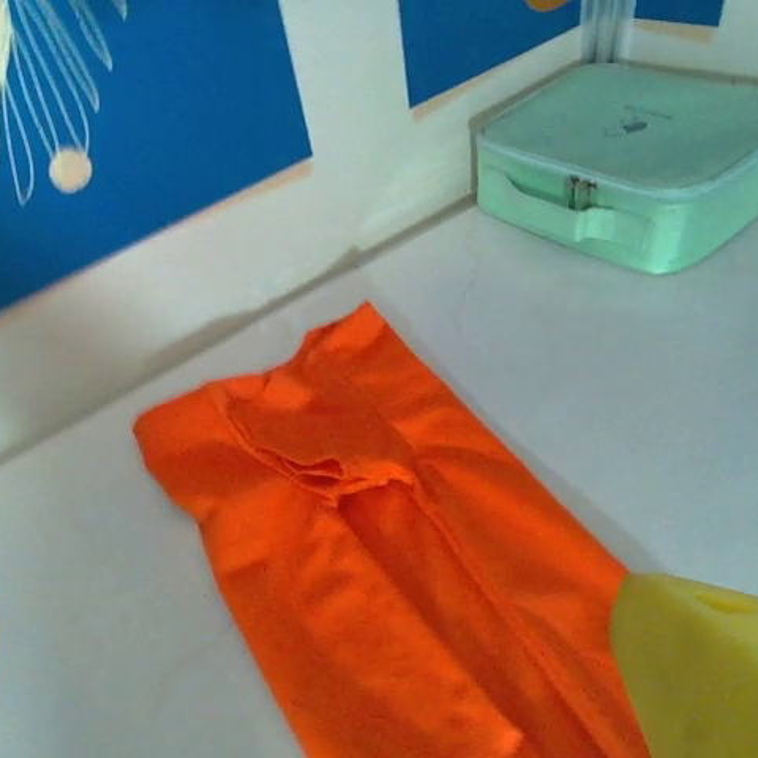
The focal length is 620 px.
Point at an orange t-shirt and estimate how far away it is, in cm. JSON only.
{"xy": [420, 600], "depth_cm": 40.8}
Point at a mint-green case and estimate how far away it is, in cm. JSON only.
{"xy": [638, 166], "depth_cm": 56.0}
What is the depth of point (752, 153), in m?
0.537
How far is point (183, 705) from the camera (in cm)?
39.8
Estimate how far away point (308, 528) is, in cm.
46.0
